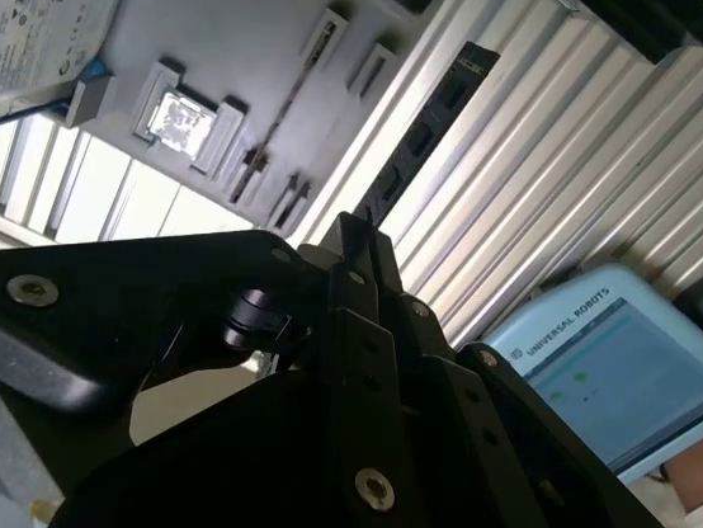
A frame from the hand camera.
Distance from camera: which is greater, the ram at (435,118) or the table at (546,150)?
The table.

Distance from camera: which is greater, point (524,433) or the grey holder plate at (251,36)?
The grey holder plate at (251,36).

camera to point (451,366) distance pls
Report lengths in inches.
3.8 inches.

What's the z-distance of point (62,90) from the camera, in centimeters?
29.6 centimeters.

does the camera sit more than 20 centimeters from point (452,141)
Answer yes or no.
Yes.

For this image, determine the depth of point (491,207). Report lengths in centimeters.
38.3 centimeters.

